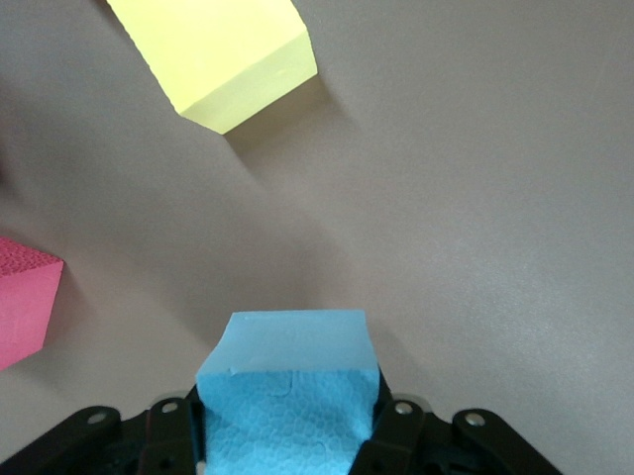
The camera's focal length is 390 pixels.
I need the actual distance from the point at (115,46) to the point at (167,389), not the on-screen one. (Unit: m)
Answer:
0.202 meters
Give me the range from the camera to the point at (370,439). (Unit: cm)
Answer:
9.3 centimeters
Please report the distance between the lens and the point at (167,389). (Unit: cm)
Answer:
23.5 centimeters
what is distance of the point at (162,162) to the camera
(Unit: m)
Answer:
0.217 meters
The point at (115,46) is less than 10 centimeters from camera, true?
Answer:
No
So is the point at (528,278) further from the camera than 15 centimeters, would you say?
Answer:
Yes
